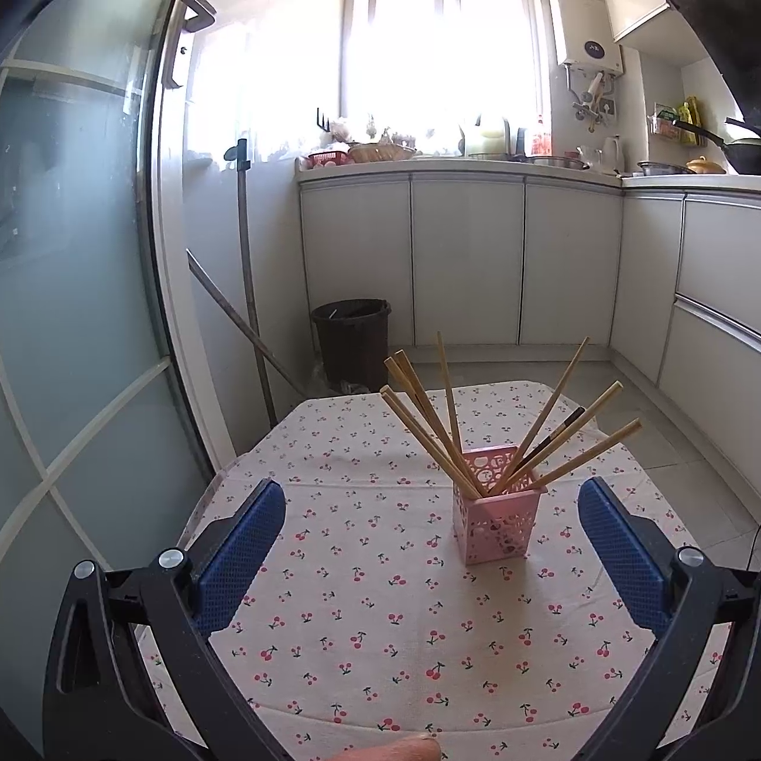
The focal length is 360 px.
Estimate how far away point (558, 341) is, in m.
1.390
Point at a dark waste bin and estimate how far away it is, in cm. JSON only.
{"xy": [353, 343], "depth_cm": 107.0}
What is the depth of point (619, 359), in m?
1.339
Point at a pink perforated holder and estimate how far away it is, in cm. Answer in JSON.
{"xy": [496, 510], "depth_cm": 30.6}
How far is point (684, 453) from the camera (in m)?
0.866
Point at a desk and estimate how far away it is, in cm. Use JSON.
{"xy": [376, 615], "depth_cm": 28.7}
